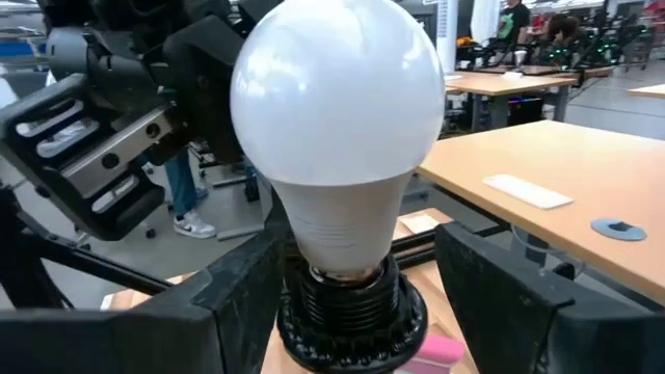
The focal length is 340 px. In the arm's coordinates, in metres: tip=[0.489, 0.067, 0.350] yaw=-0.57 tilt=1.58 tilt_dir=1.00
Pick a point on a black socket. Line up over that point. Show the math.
Black socket: pixel (348, 301)
Going straight down, the gripper lands at: (367, 278)
Error right in the picture ≈ -0.007 m
Error up in the picture ≈ -0.006 m
Picture right, in the arm's axes = (cos(yaw), sin(yaw)) = (cos(-0.57), sin(-0.57)) = (0.842, -0.540)
Picture up, in the arm's axes = (-sin(yaw), cos(yaw)) = (0.540, 0.842)
Move = error right * picture right + error up * picture up = -0.007 * (0.842, -0.540) + (-0.006) * (0.540, 0.842) = (-0.009, -0.001) m
Target = tip + move = (0.489, 0.067) + (-0.009, -0.001) = (0.480, 0.066) m
Length of the move = sqrt((-0.009)^2 + (-0.001)^2) = 0.009 m
Lined up before moving (within 0.02 m)? 0.009 < 0.02, so yes
